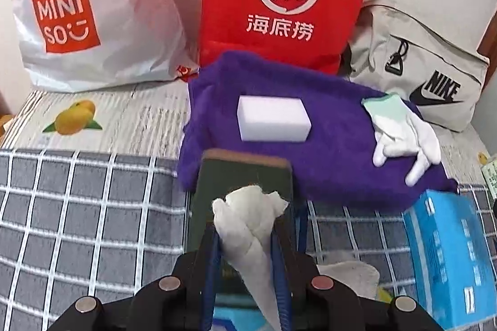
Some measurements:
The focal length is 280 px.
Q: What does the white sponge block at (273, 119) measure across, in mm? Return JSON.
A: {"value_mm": 55}
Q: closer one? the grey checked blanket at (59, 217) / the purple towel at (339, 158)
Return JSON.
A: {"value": "grey checked blanket"}
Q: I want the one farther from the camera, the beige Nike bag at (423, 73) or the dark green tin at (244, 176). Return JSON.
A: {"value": "beige Nike bag"}
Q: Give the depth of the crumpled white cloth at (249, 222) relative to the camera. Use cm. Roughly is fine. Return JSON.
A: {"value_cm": 11}
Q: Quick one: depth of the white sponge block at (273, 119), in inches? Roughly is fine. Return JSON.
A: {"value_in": 12}
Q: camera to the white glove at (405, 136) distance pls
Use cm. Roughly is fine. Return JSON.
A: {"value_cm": 34}
